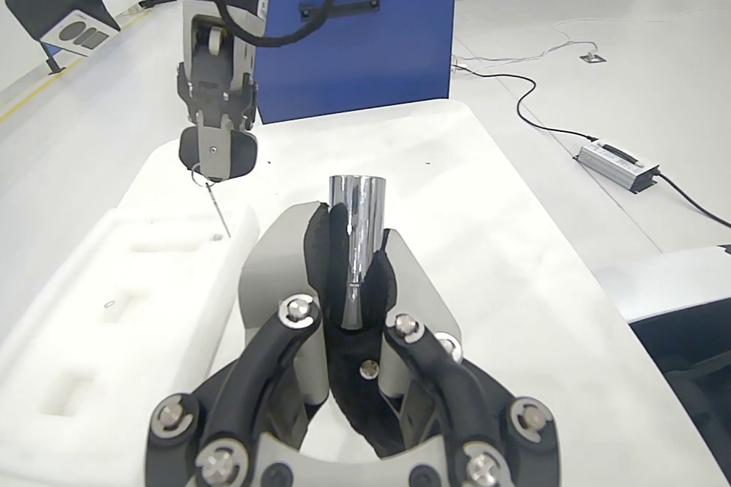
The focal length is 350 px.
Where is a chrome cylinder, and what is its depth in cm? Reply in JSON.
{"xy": [356, 198], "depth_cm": 11.3}
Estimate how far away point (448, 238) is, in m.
0.402
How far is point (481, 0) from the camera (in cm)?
340.5
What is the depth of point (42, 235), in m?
1.512
